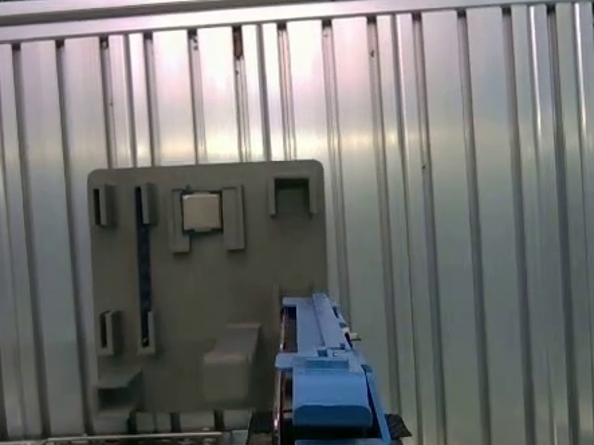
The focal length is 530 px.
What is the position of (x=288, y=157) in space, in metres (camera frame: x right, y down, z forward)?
(-0.007, -0.057, 0.472)

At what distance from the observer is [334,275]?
1.554 ft

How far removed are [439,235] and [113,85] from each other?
12.60 inches

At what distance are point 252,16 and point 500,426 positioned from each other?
42.9 centimetres

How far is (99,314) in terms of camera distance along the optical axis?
449mm

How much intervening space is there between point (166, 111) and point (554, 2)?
0.357 m

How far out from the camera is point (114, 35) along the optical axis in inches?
18.61

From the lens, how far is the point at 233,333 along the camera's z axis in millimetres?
442

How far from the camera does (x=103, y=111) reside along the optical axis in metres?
0.474

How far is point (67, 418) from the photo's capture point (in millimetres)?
472

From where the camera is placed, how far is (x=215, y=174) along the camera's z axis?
46.5 cm

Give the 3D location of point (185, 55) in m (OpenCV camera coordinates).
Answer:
(-0.099, -0.148, 0.473)

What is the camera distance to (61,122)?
47.3 centimetres

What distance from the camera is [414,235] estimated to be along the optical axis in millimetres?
475

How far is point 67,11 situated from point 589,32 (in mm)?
463

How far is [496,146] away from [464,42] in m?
0.098

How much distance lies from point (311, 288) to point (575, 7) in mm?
342

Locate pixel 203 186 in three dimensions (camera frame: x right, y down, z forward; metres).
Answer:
(-0.082, -0.031, 0.464)
